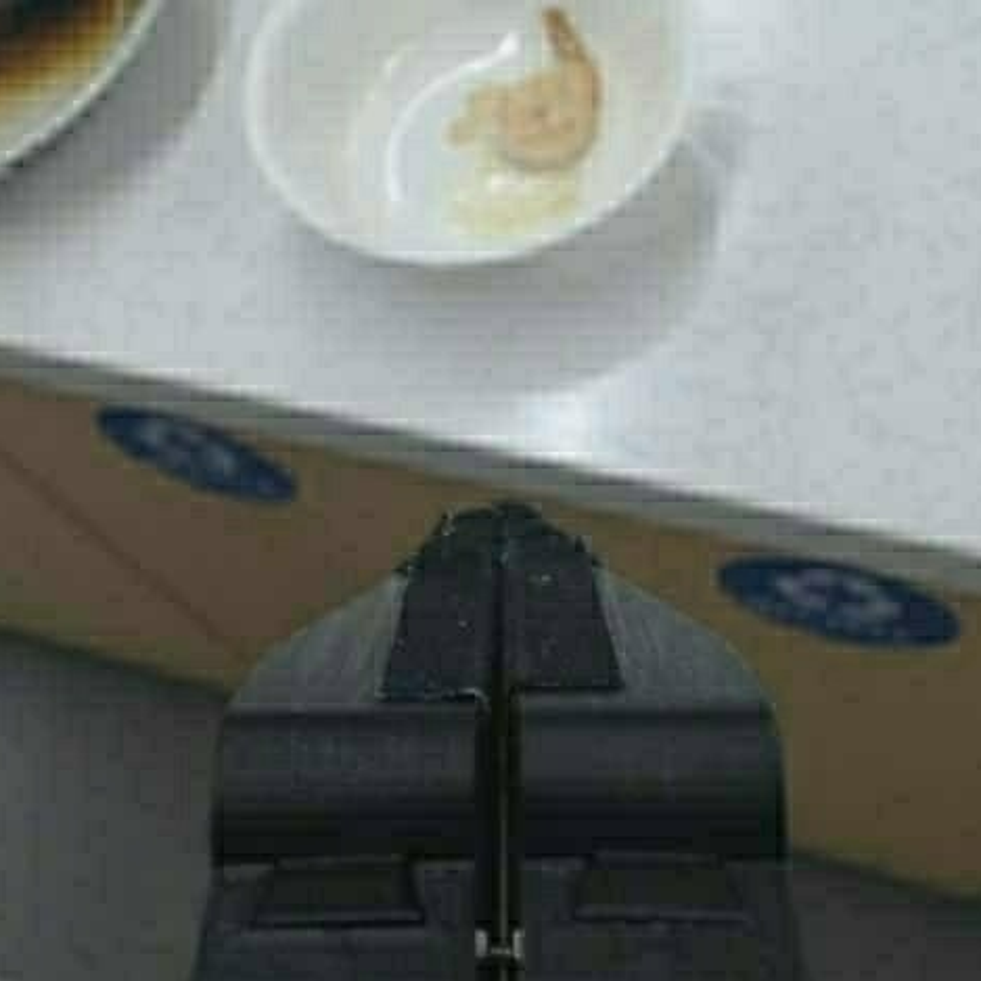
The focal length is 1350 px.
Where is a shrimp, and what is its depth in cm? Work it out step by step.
Location: (540, 120)
Endpoints: (501, 156), (590, 55)
Span in the image = √((590 - 501)² + (156 - 55)²) = 135 px
Real span ≈ 4.3 cm
Distance from the camera = focal length × real span / span in the image = 1350 × 4.3 / 135 = 43.0 cm
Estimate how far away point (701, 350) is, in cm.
41.9
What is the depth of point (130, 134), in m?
0.471
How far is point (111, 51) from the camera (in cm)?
45.3
